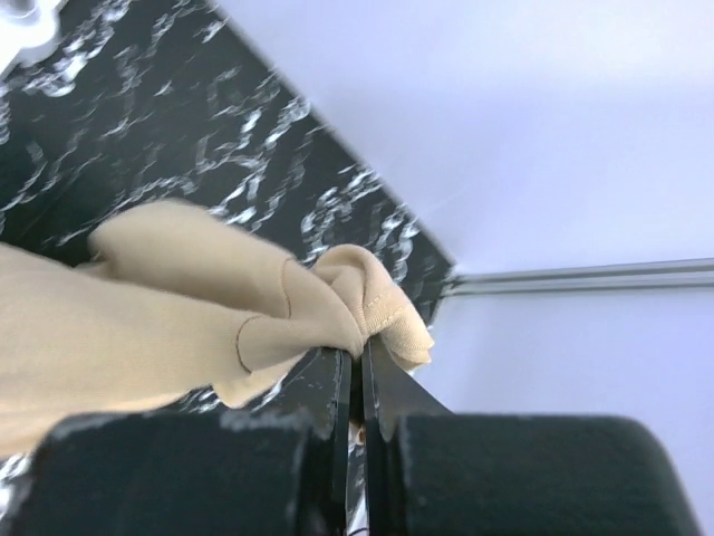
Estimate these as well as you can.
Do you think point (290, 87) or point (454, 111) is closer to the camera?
point (454, 111)

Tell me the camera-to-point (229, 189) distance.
515 millimeters

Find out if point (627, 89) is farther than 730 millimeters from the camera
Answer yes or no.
no

